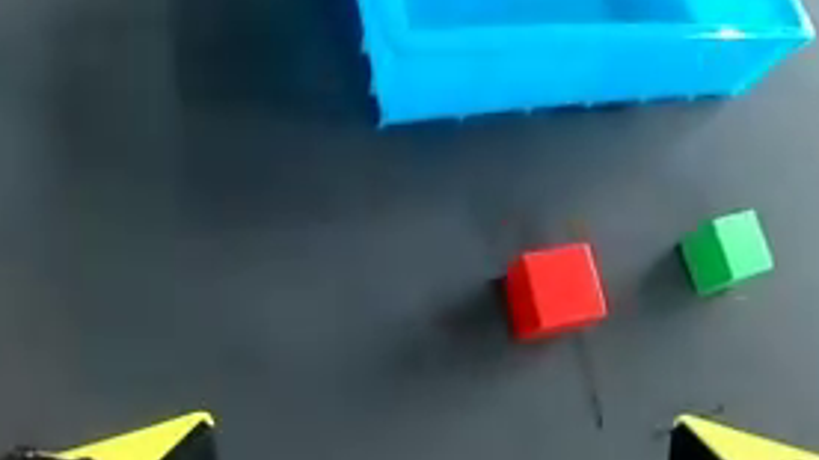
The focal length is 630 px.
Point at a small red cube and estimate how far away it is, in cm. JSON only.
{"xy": [553, 289], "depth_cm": 23.7}
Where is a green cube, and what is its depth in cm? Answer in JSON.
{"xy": [725, 250], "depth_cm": 26.1}
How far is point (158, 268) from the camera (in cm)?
23.6
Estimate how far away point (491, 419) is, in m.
0.239
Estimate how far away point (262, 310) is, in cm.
23.9
